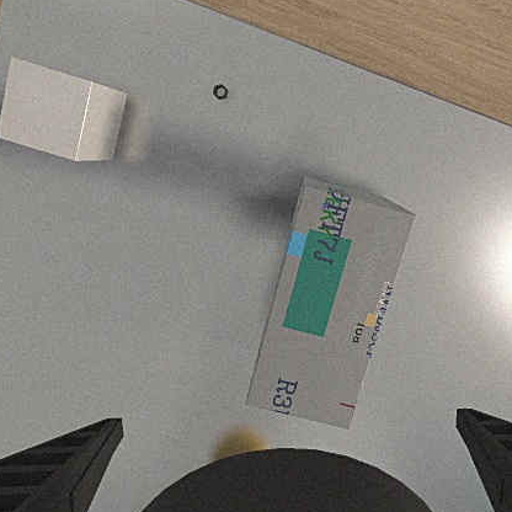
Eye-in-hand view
tool tip to the cube located at 60,113, in tool frame
In centimeters, please. left: 14.5, up: 10.5, forward: 15.2
How far does the camera sit from the box located at 329,302? In centimeters, please. 23.1
Fingertips to the nut located at 216,90: how far? In centimeters, please. 24.0
how far r the fingers from the point at 227,140
In centimeters, please. 22.5
What's the along-axis gap between the gripper tips and the point at 380,313? In centimeters, please. 10.5
